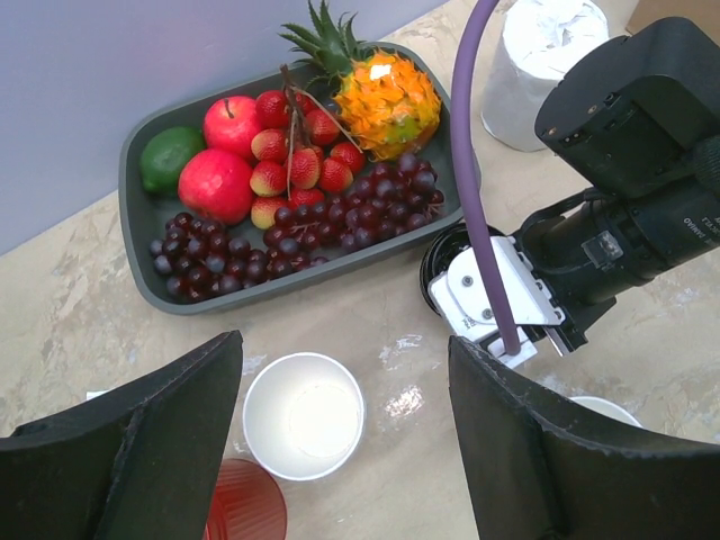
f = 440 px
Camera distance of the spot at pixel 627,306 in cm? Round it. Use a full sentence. Relative to the camera, the spot at pixel 627,306 sits at a depth of 42 cm.
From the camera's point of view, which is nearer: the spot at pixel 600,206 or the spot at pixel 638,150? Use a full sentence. In the depth comparison of the spot at pixel 600,206 and the spot at pixel 638,150, the closer one is the spot at pixel 638,150.
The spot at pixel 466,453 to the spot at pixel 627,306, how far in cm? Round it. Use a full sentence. As the crow flies, the spot at pixel 466,453 to the spot at pixel 627,306 is 38 cm.
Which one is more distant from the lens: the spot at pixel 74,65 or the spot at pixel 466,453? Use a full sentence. In this photo, of the spot at pixel 74,65 and the spot at pixel 466,453, the more distant one is the spot at pixel 74,65.
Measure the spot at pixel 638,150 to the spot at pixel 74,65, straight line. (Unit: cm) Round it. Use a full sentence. distance from the spot at pixel 638,150 to the spot at pixel 74,65 is roughly 48 cm
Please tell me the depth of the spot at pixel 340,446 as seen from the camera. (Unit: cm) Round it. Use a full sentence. The spot at pixel 340,446 has a depth from the camera of 37 cm.
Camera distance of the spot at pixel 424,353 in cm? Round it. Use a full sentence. The distance between the lens and the spot at pixel 424,353 is 42 cm.
